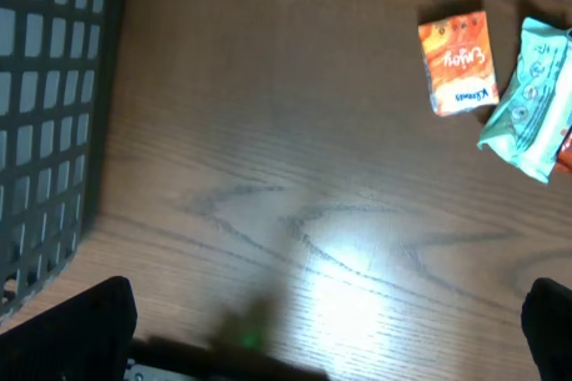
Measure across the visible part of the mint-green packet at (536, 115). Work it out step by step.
Actual size ≈ 11.1 cm
Edges: (518, 166), (569, 30)
Size in pixels = √((569 - 518)² + (166 - 30)²) = 145 px
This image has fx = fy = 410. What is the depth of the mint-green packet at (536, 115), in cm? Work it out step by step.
Distance from the camera = focal length · actual size / size in pixels = 410 · 11.1 / 145 = 31.4 cm
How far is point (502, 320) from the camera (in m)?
0.390
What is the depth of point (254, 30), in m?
0.361
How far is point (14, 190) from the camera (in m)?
0.267
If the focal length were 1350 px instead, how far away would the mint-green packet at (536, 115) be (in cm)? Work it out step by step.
Distance from the camera = focal length · actual size / size in pixels = 1350 · 11.1 / 145 = 103.3 cm
